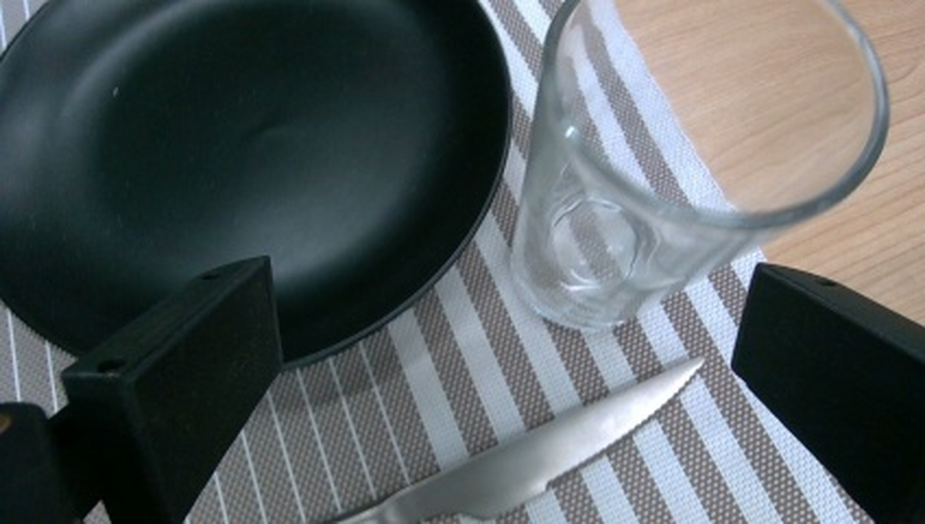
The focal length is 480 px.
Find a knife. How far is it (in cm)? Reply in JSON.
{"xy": [483, 487], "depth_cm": 16.2}
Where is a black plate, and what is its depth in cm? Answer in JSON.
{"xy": [232, 129], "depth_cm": 20.7}
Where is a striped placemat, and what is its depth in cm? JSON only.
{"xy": [470, 372], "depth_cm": 17.8}
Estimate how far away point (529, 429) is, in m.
0.17
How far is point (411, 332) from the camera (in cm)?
18.3
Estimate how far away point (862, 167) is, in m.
0.09
